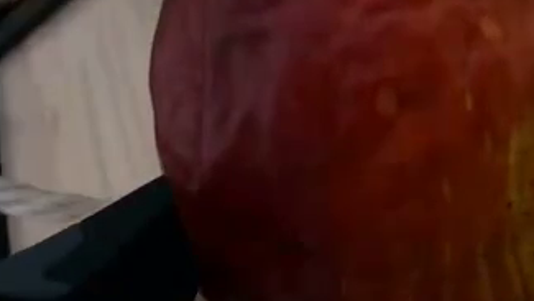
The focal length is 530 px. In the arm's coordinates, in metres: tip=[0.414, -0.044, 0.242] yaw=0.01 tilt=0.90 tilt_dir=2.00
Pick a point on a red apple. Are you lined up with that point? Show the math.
Red apple: pixel (388, 125)
Where the gripper would land if it went straight down: (383, 189)
Gap right in the picture ~ 0.019 m
Gap up in the picture ~ -0.006 m (measured in the arm's xy plane; from this camera angle, the point appears above the landing spot)
Picture right, in the arm's axes = (cos(yaw), sin(yaw)) = (cos(0.01), sin(0.01)) = (1.000, 0.010)
Picture up, in the arm's axes = (-sin(yaw), cos(yaw)) = (-0.010, 1.000)
Move = gap right * picture right + gap up * picture up = 0.019 * (1.000, 0.010) + (-0.006) * (-0.010, 1.000) = (0.019, -0.006) m
Goal = tip + move = (0.414, -0.044) + (0.019, -0.006) = (0.433, -0.050) m
Distance to move = sqrt(0.019**2 + (-0.006)**2) = 0.01992 m
Lined up (within 0.02 m)? 0.01992 < 0.02, so yes
